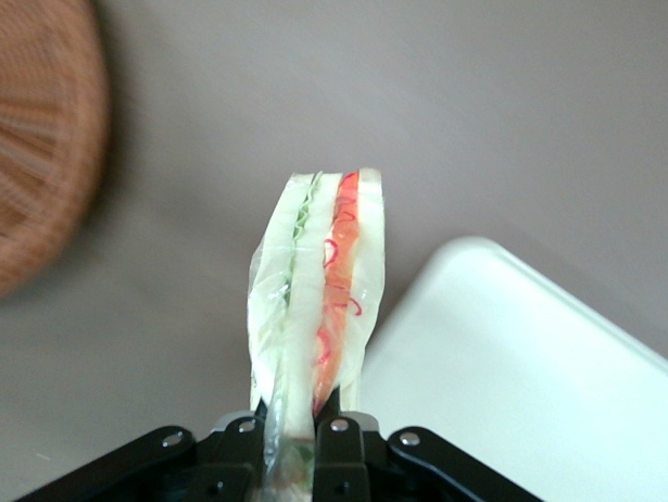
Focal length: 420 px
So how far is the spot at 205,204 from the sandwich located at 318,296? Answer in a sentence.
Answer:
It's about 7.3 inches.
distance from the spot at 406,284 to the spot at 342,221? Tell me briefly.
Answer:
Looks like 6.0 inches.
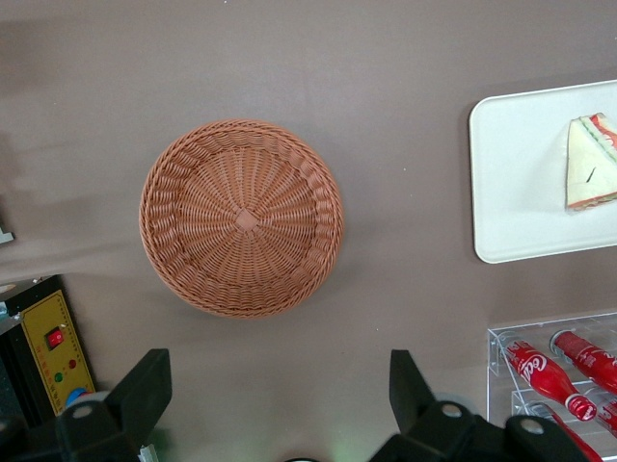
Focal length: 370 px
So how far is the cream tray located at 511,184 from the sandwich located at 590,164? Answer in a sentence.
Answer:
It's about 4.2 inches.
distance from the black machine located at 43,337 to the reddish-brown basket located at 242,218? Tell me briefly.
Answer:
Looks like 13.1 inches.
